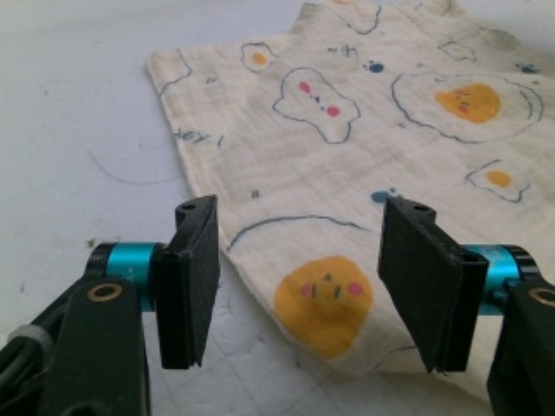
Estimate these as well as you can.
In this image, the depth of the surface at x=514, y=106 is roughly 23.8 cm.
Relative to the camera, the surface at x=150, y=169 sits at a depth of 17.5 cm.
The surface at x=363, y=368 lies at roughly 11.7 cm from the camera.
Comparing the surface at x=484, y=274 with the surface at x=257, y=26, the object at greater depth is the surface at x=257, y=26.
